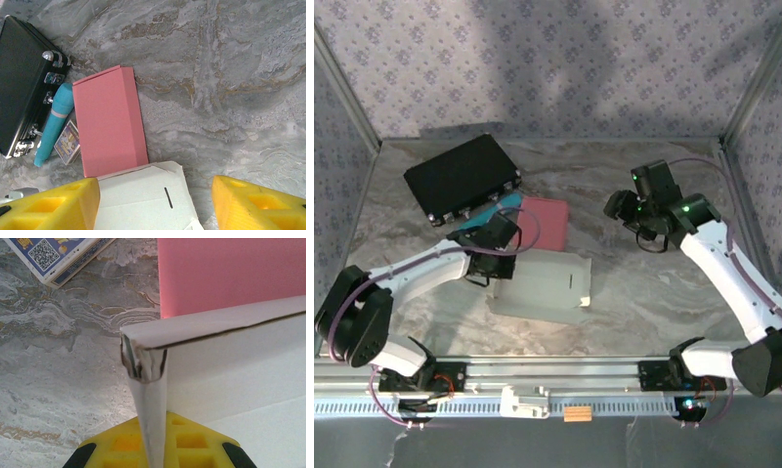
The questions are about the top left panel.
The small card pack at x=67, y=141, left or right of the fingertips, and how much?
Left by 19.4 centimetres.
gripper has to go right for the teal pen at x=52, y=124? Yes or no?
No.
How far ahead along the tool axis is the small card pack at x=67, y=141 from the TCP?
28.4 centimetres.
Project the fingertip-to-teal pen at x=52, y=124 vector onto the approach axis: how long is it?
30.0 centimetres.
